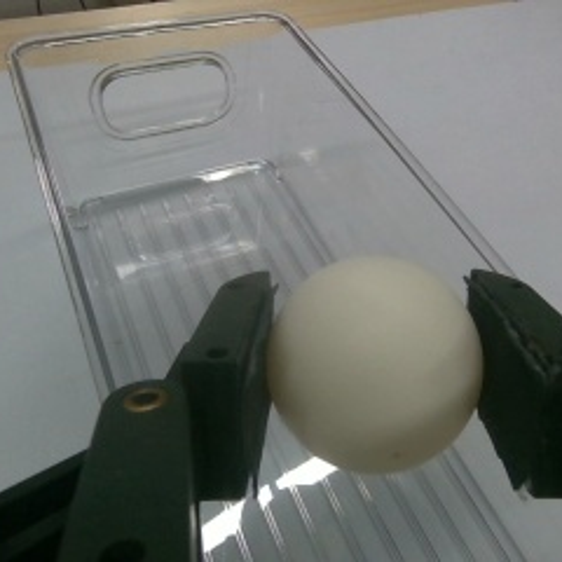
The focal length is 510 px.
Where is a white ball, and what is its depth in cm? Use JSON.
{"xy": [371, 359], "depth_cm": 7.3}
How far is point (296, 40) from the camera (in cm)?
19.3
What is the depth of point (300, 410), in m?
0.081
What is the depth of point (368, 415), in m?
0.075
